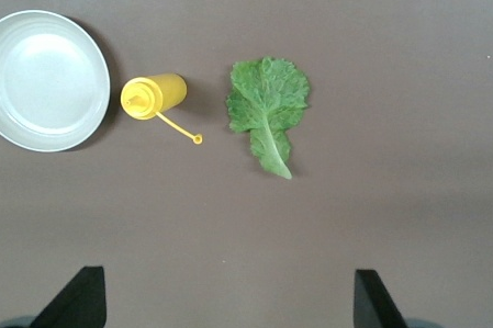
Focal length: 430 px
<question>The leaf: still ahead of the fingertips after they advance 20 cm in the direction they face?</question>
<answer>yes</answer>
<question>I need to point straight at the leaf. How much left/right, how much up/down? Report lengths in cm.</question>
<answer>2.2 cm to the right and 3.6 cm up</answer>
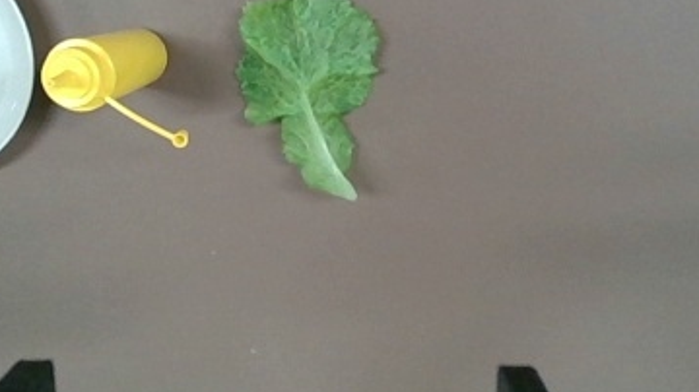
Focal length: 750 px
<question>The leaf at (309, 68): still ahead of the fingertips after they advance 60 cm in the direction they face?</question>
<answer>no</answer>
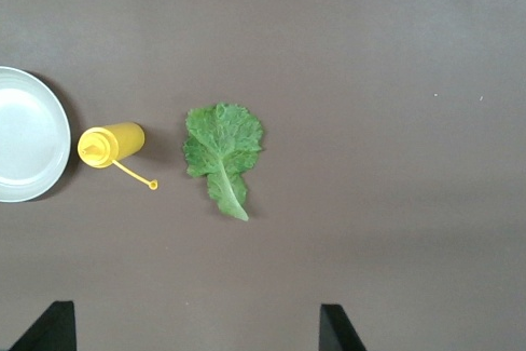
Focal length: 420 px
<question>The yellow squeeze bottle: still ahead of the fingertips after they advance 21 cm in the direction they face?</question>
<answer>yes</answer>
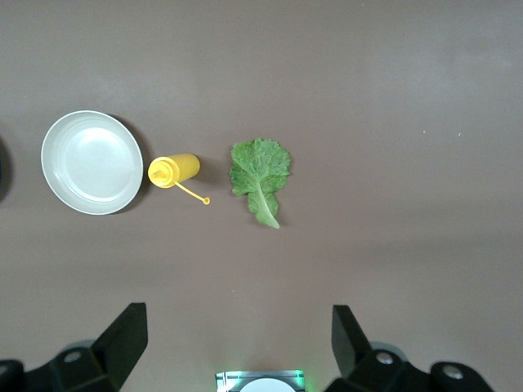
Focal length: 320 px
<question>The yellow squeeze bottle: still ahead of the fingertips after they advance 20 cm in the direction they face?</question>
<answer>yes</answer>
